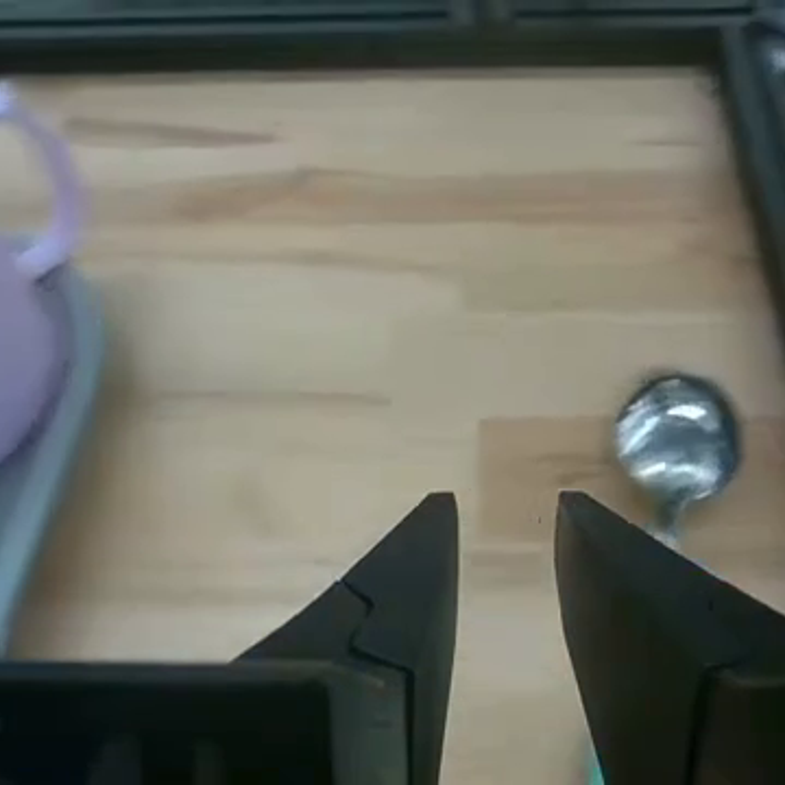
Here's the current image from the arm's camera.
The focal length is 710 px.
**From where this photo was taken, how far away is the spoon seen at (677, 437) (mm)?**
225 mm

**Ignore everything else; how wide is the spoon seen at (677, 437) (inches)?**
1.6 in

